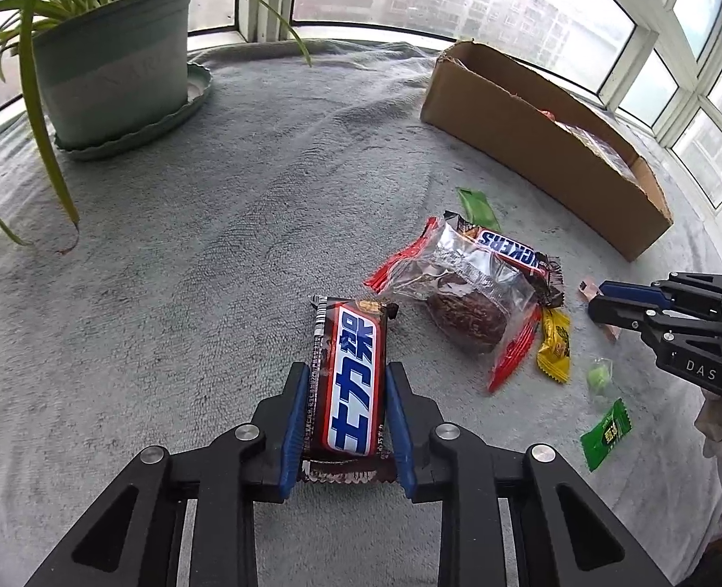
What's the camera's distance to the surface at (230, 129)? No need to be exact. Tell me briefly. From the viewpoint of this photo, the surface at (230, 129) is 193 mm away.
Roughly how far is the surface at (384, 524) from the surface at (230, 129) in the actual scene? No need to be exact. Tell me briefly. As the crow flies, the surface at (384, 524) to the surface at (230, 129) is 249 mm.
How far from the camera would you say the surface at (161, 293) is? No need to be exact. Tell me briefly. The surface at (161, 293) appears at a camera distance of 128 mm.
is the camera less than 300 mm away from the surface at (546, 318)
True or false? true
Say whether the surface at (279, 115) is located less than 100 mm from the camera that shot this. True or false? false
